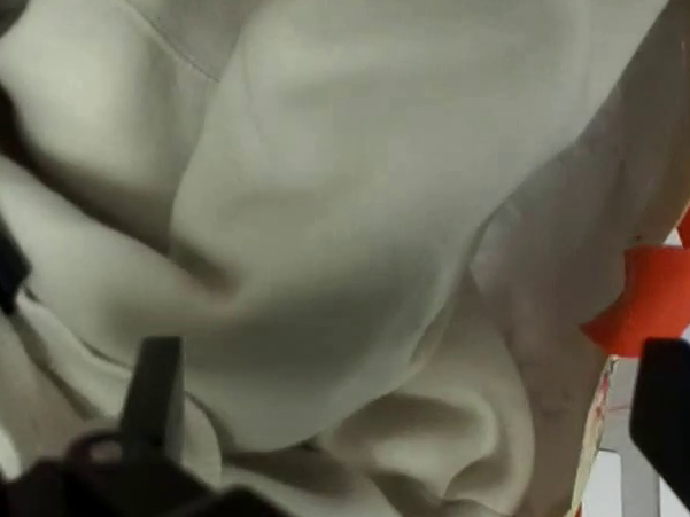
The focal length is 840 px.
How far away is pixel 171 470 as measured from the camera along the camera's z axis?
108mm

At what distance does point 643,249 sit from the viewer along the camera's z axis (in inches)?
11.03

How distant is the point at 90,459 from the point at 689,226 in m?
0.240

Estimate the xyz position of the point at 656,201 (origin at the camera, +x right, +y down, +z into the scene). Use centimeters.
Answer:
(10.0, -1.9, 29.0)

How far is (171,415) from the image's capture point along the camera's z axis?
12.9 cm

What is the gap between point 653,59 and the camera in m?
0.290

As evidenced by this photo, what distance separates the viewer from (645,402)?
16.4 cm

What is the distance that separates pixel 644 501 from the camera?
2.199 feet

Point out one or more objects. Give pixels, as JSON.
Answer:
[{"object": "jersey", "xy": [381, 169]}]

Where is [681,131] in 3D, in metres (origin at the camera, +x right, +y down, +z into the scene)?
(0.106, -0.040, 0.284)

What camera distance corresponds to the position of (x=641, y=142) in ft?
0.970

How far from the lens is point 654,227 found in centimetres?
28.6
